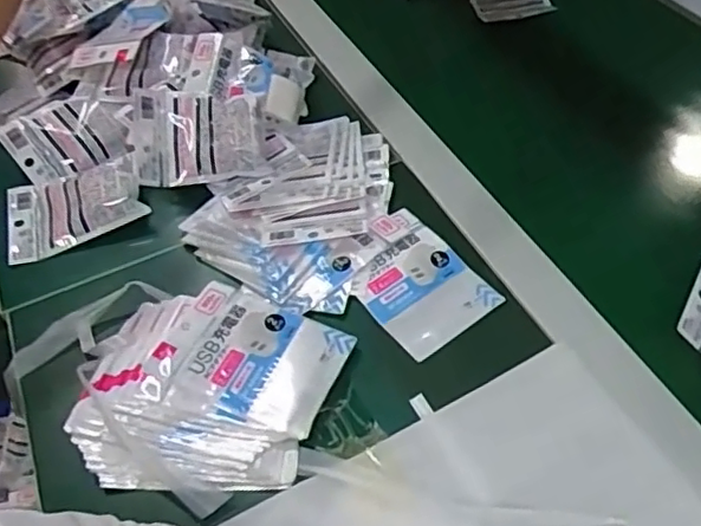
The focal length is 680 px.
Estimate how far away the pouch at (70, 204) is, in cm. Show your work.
Endpoints: (7, 250), (150, 208)
True span ≈ 14.6 cm
Span in the image = sqrt((150 - 7)^2 + (250 - 208)^2) = 149 px
Distance = focal length * true span / span in the image = 680 * 14.6 / 149 = 66.6 cm
